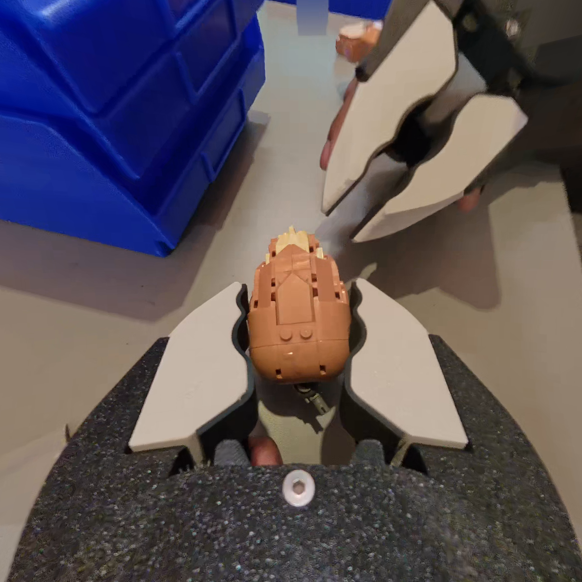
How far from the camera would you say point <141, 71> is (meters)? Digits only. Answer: 0.122
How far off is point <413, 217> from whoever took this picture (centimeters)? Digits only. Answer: 13.4
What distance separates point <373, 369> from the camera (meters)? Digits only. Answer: 0.077
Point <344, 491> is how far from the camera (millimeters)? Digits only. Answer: 47
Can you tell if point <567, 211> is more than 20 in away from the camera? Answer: No.
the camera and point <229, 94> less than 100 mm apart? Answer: No.
